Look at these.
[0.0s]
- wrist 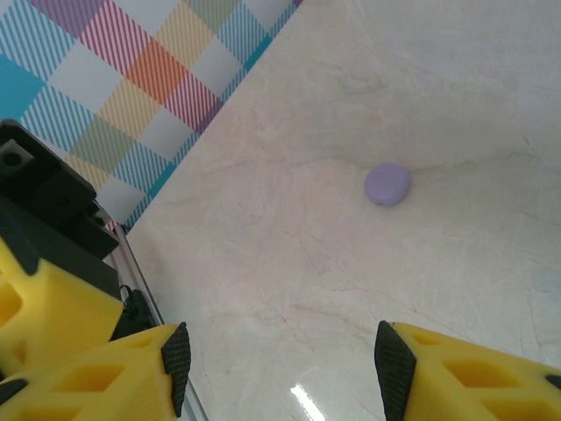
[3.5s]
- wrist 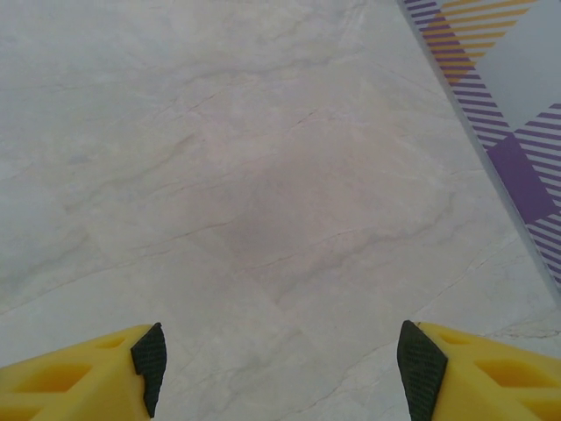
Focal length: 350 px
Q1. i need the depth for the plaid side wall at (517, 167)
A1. 0.349 meters.

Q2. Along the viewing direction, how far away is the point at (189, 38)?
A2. 0.282 meters.

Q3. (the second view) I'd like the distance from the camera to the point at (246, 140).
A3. 0.255 meters.

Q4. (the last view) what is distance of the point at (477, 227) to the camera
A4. 0.271 meters.

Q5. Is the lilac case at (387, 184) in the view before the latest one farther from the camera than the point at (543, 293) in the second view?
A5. Yes.

